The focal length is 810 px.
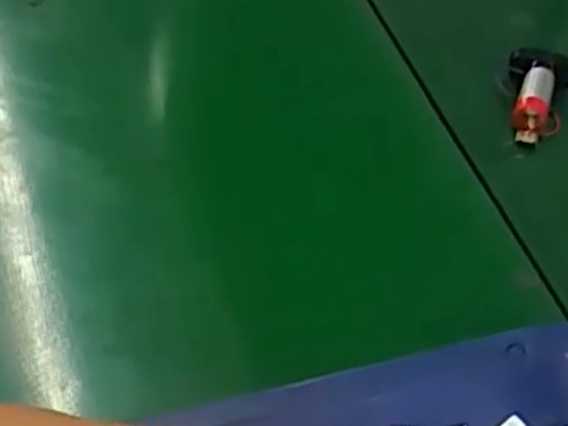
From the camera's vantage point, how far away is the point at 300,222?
0.91 metres

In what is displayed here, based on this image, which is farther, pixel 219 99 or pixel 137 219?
pixel 137 219

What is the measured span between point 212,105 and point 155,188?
125 mm

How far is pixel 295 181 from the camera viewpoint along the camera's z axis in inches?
34.34

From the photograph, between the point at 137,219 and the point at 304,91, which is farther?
the point at 137,219

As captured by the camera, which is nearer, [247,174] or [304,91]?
[304,91]

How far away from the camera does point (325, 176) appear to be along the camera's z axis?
0.86 metres

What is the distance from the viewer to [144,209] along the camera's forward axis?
2.925 feet

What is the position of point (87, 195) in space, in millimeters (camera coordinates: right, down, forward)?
(-214, -19, 894)

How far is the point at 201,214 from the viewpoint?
2.949 ft

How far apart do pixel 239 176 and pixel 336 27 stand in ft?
0.69

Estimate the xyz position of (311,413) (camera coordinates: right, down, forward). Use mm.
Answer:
(9, 67, 267)

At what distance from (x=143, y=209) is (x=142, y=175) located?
0.149ft

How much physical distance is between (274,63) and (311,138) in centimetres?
10.0

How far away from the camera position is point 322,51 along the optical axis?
0.75 metres

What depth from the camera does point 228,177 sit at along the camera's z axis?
0.86 m

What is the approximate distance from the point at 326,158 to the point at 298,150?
0.102 ft

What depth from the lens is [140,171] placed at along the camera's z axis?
859 mm

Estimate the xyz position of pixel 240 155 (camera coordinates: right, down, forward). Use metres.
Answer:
(-0.045, -0.058, 0.841)

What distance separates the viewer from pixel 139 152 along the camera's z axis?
84.5 cm

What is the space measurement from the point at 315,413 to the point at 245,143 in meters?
0.58
